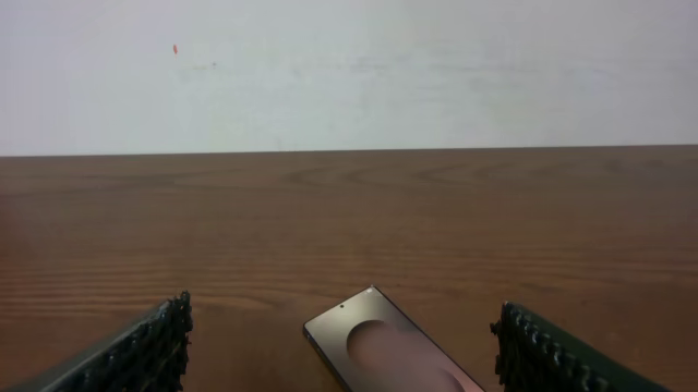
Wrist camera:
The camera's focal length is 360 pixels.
Query: Distance and direction, both horizontal and vertical, from the gripper's aim to the spot at column 382, row 348? No need to be exact. Tell me briefly.
Result: Move 2cm to the right and 15cm down.
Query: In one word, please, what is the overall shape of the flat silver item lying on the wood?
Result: Rectangular
Query: please estimate depth for the spot at column 382, row 348
No need to be exact. Tell me briefly.
Result: Looks like 27cm.
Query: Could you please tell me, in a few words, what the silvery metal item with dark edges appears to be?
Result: A hard drive
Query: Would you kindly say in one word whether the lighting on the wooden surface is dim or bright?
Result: Dim
